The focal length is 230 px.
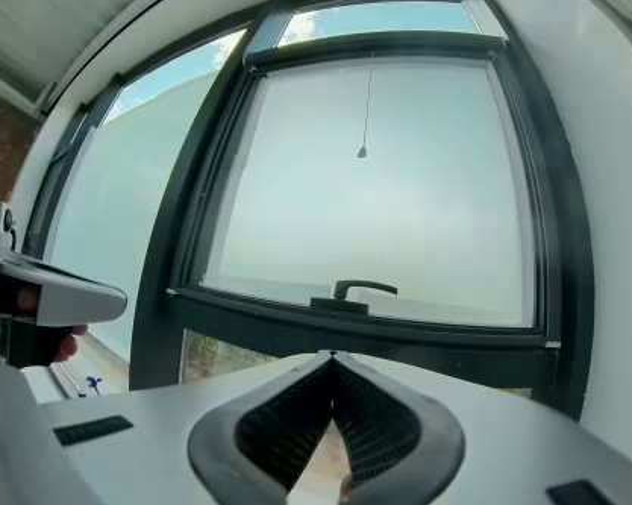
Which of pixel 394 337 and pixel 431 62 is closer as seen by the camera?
pixel 394 337

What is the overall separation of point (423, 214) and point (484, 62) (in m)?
0.57

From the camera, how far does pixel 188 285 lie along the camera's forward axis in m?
0.53

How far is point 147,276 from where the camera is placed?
0.51 metres

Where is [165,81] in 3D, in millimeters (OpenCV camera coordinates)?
(-882, -966, 997)

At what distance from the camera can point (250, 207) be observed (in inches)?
23.62

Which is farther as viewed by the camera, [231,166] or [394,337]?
[231,166]

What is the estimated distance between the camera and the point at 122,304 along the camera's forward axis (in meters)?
0.16

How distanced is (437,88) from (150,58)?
6.567 ft

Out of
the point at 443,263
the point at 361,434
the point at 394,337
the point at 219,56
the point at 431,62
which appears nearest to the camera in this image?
the point at 361,434

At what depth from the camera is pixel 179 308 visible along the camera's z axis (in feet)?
1.70

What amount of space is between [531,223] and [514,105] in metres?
0.30

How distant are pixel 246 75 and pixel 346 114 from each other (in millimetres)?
389

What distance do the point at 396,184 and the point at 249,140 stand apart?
0.47 metres

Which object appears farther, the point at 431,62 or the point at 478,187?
the point at 431,62

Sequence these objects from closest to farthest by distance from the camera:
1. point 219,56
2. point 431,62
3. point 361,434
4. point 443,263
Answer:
point 361,434, point 443,263, point 431,62, point 219,56

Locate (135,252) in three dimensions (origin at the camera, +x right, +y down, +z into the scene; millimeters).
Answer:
(-647, 6, 712)

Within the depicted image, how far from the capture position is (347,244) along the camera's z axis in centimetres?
50.2

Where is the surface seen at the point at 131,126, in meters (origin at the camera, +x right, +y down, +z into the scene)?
(-1.041, -0.680, 0.984)

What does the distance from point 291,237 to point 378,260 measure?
210 millimetres

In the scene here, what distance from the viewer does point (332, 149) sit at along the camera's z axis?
568mm

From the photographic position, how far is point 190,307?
1.666 feet

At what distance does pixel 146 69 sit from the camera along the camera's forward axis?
1.18 meters
